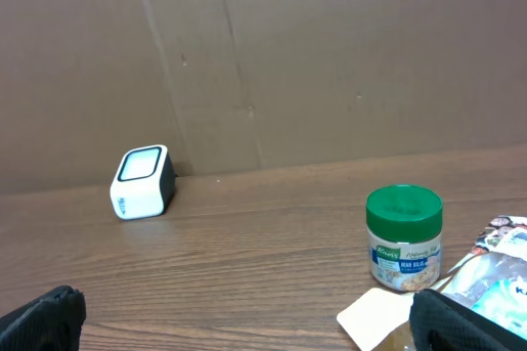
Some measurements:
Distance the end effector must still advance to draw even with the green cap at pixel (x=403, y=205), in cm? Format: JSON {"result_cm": 19.3}
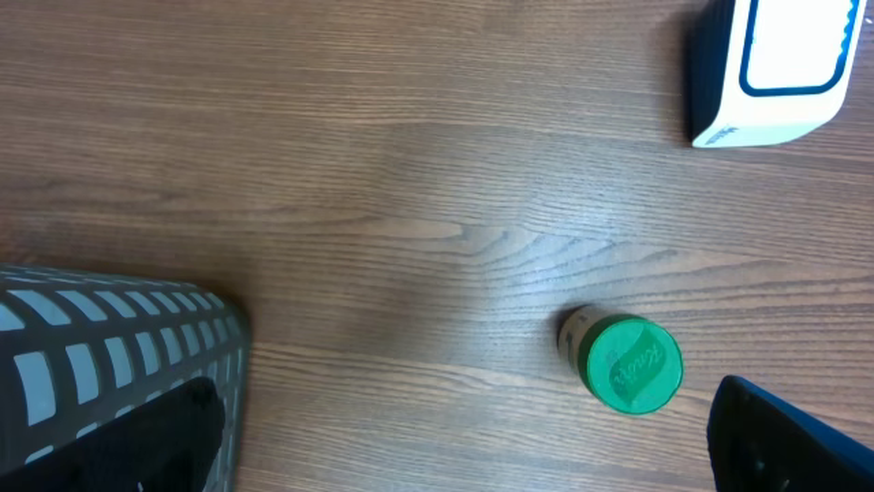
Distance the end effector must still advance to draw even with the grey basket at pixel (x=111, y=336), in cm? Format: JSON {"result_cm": 9.1}
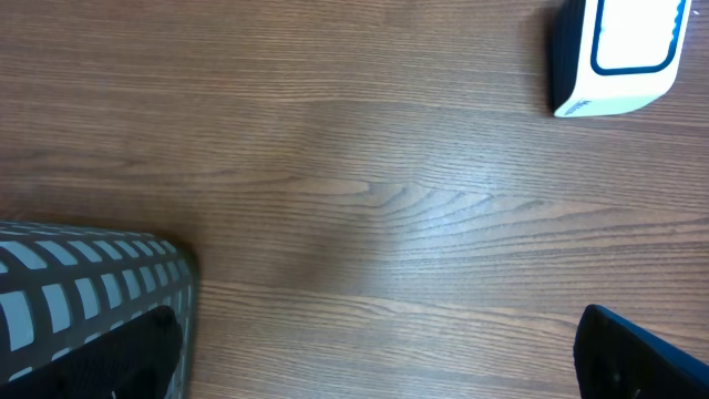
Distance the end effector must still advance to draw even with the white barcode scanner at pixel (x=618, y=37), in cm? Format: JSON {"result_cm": 27.1}
